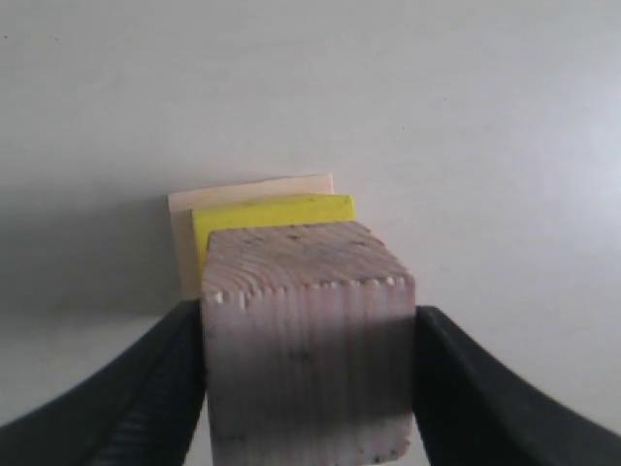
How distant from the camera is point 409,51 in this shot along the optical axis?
332 millimetres

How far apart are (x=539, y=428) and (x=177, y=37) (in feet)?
0.939

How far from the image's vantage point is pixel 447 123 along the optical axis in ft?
1.123

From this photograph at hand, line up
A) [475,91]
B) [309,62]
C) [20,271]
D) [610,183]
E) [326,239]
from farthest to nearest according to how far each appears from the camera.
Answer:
[610,183] → [475,91] → [309,62] → [20,271] → [326,239]

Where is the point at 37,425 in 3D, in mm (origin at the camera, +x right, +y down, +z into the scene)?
(-38, 30, 68)

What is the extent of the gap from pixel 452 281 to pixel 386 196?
3.19 inches

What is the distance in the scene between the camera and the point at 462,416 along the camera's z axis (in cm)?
8.6

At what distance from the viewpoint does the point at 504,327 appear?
362 millimetres

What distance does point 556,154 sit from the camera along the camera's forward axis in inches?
14.42

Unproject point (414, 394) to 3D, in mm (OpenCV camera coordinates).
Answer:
(25, 42, 111)

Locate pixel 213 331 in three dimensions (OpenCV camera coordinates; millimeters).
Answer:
(-20, 25, 100)

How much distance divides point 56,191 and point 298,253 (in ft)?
0.715

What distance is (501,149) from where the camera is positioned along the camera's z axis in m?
0.354

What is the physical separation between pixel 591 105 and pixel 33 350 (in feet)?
1.385

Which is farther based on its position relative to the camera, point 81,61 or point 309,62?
point 309,62

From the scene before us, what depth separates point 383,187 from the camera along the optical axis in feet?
1.091

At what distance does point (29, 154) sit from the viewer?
27.6cm

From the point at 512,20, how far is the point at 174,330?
1.142 ft

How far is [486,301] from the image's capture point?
1.173 ft

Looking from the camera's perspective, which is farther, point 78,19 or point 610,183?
point 610,183

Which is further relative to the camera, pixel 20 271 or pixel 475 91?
pixel 475 91

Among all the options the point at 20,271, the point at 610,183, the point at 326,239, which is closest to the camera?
the point at 326,239

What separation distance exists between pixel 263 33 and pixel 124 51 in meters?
0.085
